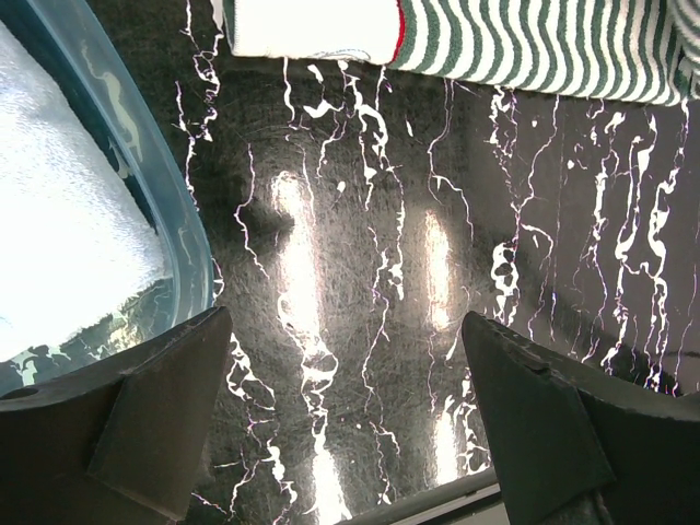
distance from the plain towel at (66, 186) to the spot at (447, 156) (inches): 8.8
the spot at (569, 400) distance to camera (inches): 3.0
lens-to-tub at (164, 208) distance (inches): 6.8
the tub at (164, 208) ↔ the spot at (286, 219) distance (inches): 3.9
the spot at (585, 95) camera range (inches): 12.2
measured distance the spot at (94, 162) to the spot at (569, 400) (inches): 8.0
